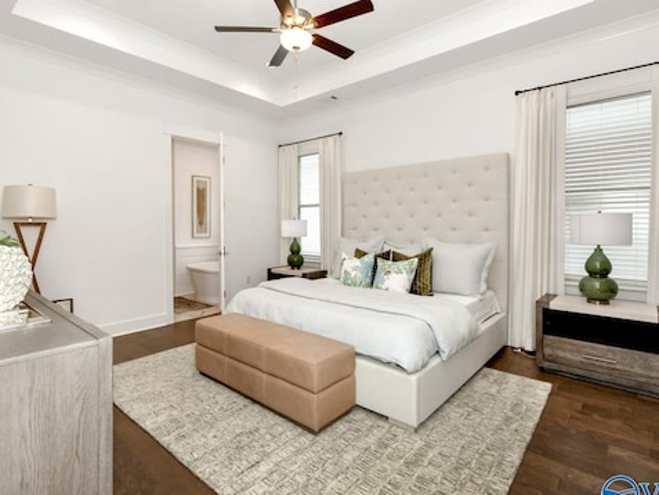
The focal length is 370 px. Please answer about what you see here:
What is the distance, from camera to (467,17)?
134 inches

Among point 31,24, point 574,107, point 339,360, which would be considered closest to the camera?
point 339,360

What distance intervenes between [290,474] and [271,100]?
4.32m

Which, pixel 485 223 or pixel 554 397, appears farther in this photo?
pixel 485 223

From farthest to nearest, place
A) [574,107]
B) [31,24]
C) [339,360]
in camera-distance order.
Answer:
1. [574,107]
2. [31,24]
3. [339,360]

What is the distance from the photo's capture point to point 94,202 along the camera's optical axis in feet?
12.1

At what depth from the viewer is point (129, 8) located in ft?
10.1

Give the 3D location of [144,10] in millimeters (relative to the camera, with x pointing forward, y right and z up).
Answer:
(3124, -1658, 2115)

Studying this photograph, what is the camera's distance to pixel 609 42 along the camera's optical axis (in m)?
3.29

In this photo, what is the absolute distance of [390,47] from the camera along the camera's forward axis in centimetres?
390

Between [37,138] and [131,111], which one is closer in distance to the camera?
[37,138]

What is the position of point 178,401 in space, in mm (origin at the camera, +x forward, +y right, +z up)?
(2576, -1059, -1068)

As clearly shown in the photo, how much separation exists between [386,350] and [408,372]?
174mm

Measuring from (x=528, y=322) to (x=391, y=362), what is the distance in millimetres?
1932

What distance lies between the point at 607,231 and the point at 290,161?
3893 millimetres

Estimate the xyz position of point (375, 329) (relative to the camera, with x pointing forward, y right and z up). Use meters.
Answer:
(2.43, 0.28, -0.52)

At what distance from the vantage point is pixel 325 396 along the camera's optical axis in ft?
7.32

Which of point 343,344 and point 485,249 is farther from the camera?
point 485,249

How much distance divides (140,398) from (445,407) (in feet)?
6.93

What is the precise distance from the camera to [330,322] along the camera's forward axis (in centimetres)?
264

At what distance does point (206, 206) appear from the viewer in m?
6.54

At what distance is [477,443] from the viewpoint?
2.21 meters

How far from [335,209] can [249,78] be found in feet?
6.53
